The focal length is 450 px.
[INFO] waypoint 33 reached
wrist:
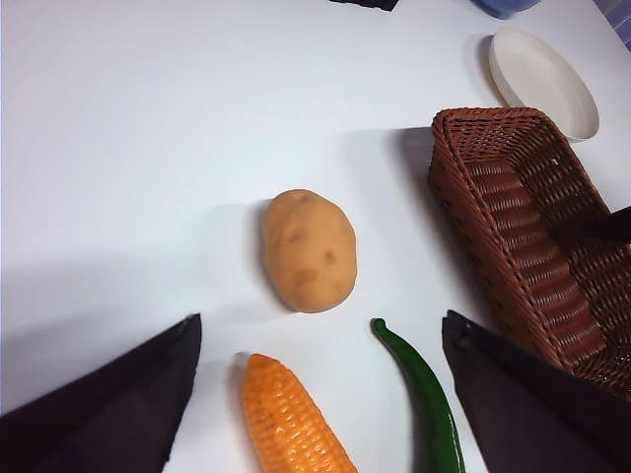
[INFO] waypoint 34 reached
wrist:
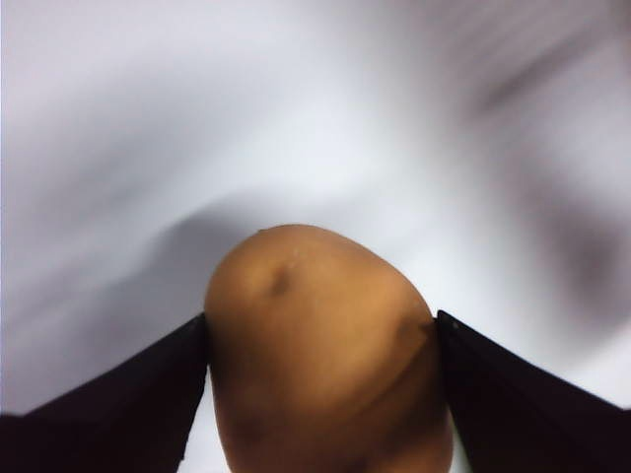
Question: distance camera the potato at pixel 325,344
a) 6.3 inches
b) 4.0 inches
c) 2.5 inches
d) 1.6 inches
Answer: b

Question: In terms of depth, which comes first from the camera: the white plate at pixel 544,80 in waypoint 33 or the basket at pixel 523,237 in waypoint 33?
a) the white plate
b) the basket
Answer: b

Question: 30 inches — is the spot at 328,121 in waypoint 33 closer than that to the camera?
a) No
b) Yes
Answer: b

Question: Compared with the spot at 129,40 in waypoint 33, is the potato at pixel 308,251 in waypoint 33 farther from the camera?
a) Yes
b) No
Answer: b

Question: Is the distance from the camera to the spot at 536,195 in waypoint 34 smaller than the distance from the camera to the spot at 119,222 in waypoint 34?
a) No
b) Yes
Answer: a

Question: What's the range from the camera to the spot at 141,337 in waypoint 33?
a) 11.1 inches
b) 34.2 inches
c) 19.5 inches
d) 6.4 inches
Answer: a

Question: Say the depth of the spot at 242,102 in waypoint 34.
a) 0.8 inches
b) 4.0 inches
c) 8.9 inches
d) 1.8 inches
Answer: c

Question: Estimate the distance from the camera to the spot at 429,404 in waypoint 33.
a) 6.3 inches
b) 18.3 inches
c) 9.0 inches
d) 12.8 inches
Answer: d

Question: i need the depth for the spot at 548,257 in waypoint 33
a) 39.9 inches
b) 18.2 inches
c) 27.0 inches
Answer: b

